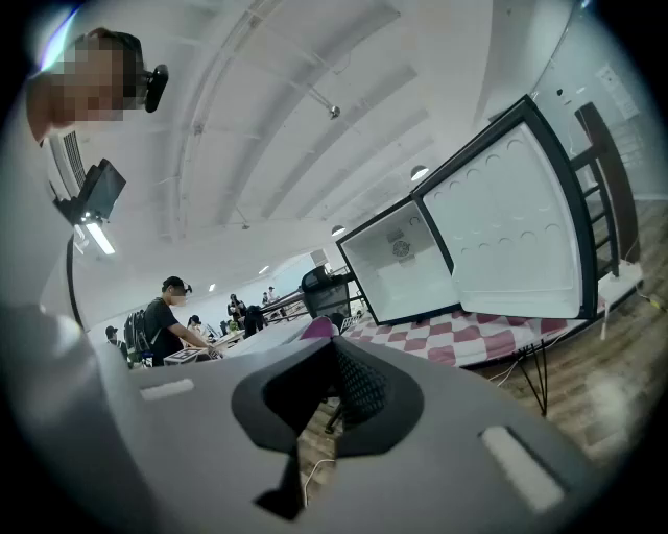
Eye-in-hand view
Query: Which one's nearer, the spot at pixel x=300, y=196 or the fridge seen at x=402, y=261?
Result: the fridge seen at x=402, y=261
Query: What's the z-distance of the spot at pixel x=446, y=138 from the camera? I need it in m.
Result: 3.15 m
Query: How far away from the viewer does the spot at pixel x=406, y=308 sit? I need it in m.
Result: 0.71 m
